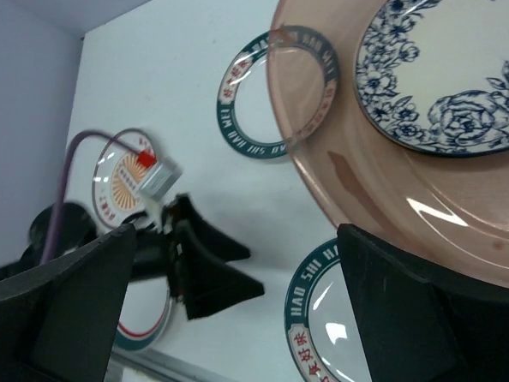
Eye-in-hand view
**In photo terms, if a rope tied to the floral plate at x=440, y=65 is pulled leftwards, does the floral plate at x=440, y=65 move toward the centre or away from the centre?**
toward the centre

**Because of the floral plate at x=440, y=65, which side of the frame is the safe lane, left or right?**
left

